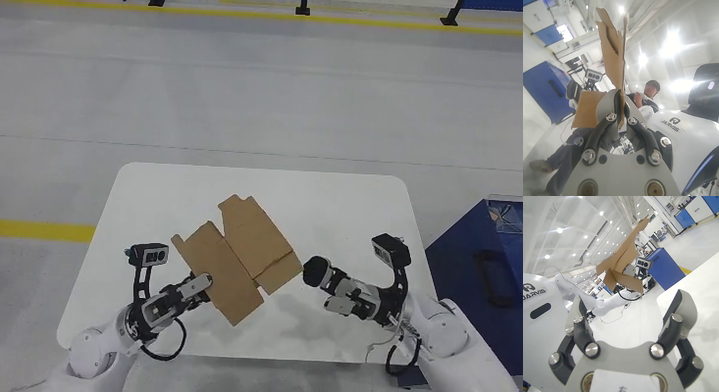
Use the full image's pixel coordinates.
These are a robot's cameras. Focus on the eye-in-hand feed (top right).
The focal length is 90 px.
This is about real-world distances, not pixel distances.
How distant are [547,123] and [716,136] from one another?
2.646 ft

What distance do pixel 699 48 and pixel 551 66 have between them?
5173 millimetres

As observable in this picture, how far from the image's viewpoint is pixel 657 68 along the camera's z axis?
18.052 feet

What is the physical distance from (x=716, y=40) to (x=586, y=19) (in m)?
7.025

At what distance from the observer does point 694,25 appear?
3.277 m

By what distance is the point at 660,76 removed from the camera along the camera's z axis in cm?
557.6

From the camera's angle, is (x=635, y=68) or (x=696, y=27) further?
(x=635, y=68)

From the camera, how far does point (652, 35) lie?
4.976 meters

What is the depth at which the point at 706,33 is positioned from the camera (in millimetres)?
3109

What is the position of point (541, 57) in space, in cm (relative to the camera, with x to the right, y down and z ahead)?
(-306.0, -156.0, 328.6)

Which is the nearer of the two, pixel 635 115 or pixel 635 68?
pixel 635 115

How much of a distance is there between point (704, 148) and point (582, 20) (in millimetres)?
7795

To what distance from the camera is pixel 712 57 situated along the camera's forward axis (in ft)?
10.836

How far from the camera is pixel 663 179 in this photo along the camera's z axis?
0.161 ft

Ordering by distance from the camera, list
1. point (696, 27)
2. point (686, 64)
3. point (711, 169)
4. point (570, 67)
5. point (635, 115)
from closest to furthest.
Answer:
point (635, 115) < point (711, 169) < point (696, 27) < point (686, 64) < point (570, 67)

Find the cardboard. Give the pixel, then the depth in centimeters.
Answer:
(613, 55), 12.4 centimeters

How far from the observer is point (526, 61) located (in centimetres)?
217.3

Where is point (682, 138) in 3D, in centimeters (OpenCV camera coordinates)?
(19.1, 12.6, 26.6)
